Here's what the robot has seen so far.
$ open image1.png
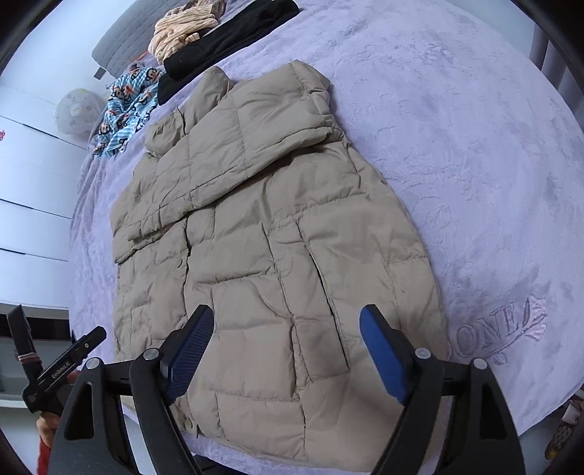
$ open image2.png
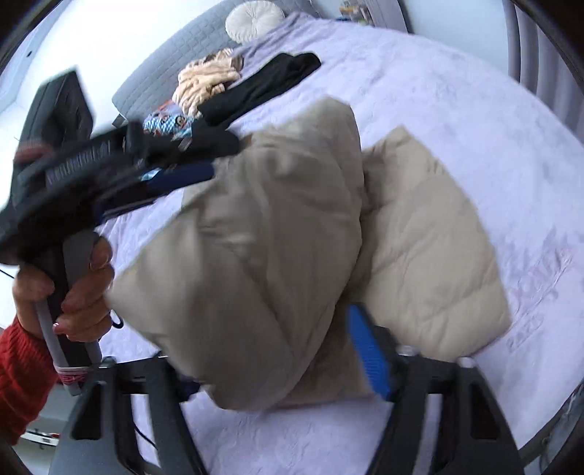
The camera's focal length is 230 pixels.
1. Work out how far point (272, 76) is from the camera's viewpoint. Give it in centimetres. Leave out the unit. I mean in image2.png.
58.8
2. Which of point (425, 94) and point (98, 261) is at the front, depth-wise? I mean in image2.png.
point (98, 261)
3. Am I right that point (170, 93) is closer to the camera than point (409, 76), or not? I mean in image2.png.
No.
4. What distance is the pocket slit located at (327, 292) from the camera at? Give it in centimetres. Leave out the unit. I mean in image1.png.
18.5
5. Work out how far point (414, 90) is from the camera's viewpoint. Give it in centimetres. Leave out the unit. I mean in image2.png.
32.0
